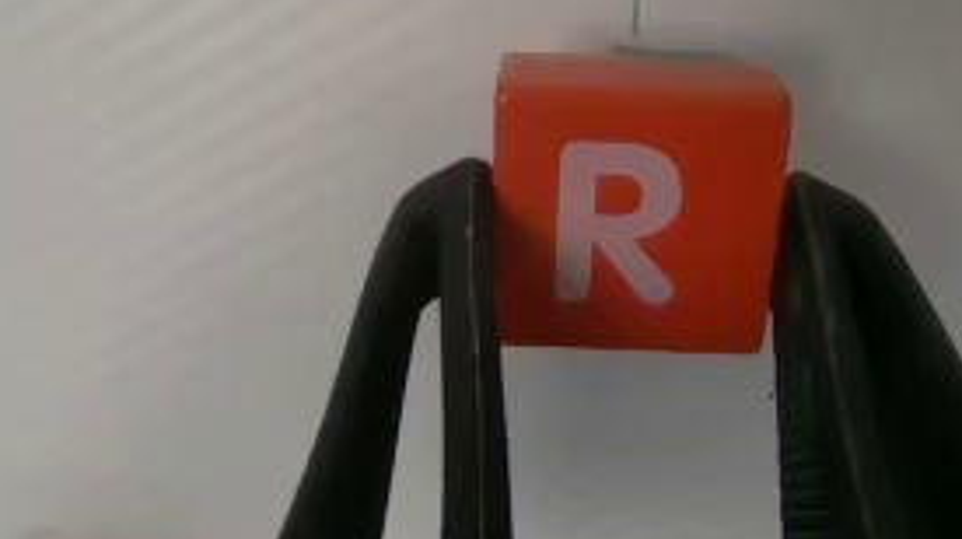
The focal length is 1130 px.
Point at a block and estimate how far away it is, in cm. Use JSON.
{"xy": [638, 134], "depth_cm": 11.4}
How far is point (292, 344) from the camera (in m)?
0.169
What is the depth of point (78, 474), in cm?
18.2
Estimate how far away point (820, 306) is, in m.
0.102
